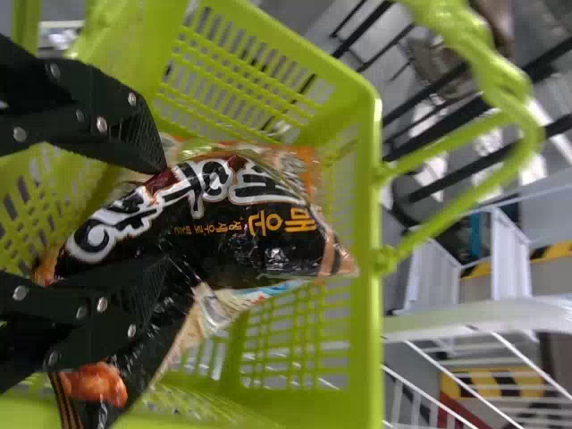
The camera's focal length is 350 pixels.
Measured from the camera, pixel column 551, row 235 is 1.717 m away.
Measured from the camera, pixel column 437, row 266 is 1.910 m away.
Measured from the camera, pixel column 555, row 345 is 0.918 m away.
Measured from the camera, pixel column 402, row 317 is 0.270 m away.
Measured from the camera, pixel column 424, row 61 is 1.996 m away.
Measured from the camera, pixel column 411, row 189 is 2.124 m away.
